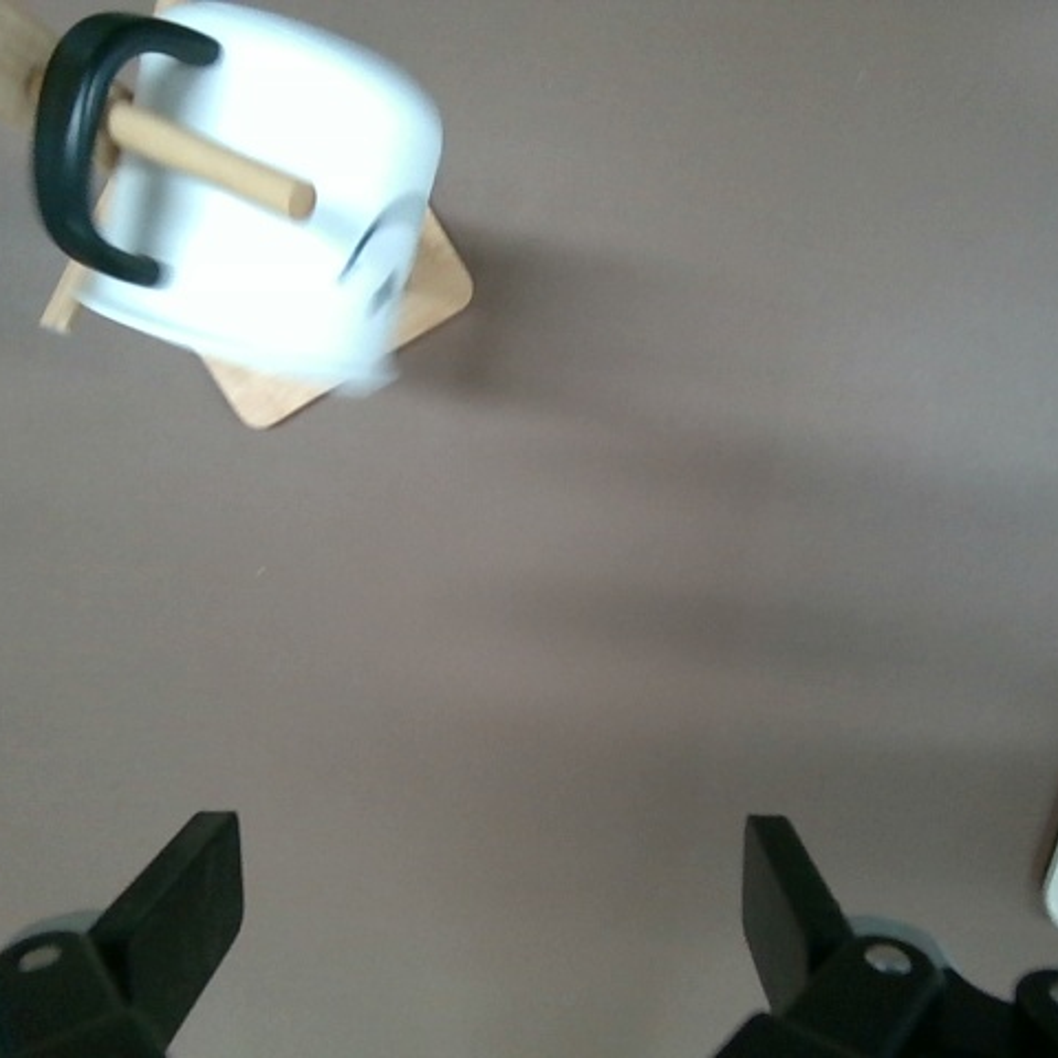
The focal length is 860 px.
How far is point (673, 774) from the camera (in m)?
0.58
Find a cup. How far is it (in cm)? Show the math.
Pixel: (234, 281)
Opposite edges: (35, 143), (419, 225)
Span in pixels = sqrt((419 - 35)**2 + (225 - 143)**2) = 393 px
Physical span ~ 9.9 cm
Depth = focal length * physical span / span in pixels = 860 * 9.9 / 393 = 21.7 cm
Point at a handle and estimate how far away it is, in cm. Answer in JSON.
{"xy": [91, 54], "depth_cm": 19.9}
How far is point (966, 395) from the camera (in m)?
0.54
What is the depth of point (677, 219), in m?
0.51
